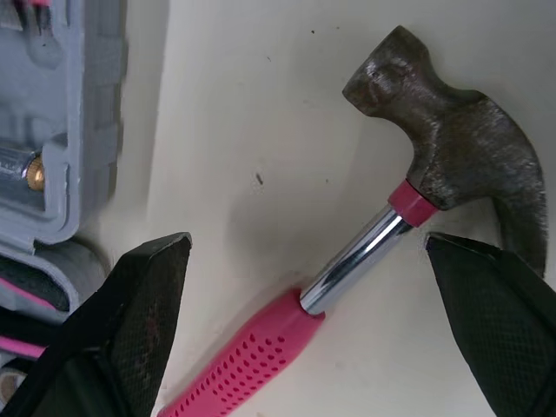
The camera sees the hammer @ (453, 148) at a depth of 8.0 centimetres.
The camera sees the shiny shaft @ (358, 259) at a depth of 10.0 centimetres.
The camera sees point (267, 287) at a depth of 12.1 centimetres.
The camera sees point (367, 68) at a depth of 8.1 centimetres.
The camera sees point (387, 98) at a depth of 8.2 centimetres.
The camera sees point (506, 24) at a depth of 7.9 centimetres.
